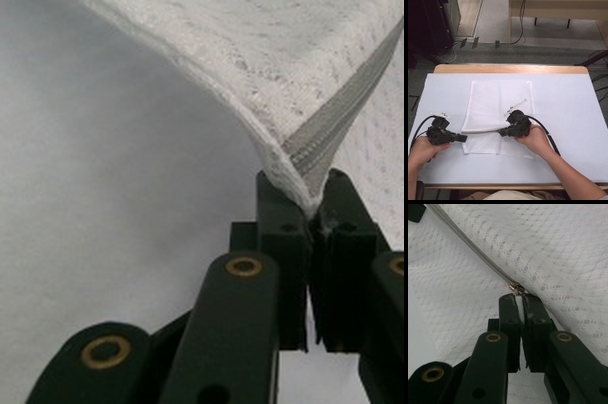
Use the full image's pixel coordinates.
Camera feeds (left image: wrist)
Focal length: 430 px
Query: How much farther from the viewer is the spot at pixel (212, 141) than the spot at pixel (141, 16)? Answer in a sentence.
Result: The depth offset of the spot at pixel (212, 141) relative to the spot at pixel (141, 16) is 2.7 centimetres.
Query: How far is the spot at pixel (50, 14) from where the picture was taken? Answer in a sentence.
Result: The camera is separated from the spot at pixel (50, 14) by 12.0 centimetres.
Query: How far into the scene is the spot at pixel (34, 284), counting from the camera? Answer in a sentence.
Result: The distance between the lens and the spot at pixel (34, 284) is 10.5 centimetres.
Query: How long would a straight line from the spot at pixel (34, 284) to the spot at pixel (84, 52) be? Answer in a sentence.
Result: The real-world distance between the spot at pixel (34, 284) and the spot at pixel (84, 52) is approximately 6.2 centimetres.
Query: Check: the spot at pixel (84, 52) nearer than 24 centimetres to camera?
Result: yes
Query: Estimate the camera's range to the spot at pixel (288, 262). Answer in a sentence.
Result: The distance from the camera to the spot at pixel (288, 262) is 7.7 centimetres.
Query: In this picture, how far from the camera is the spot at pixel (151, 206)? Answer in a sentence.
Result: In this image, the depth of the spot at pixel (151, 206) is roughly 11.8 centimetres.
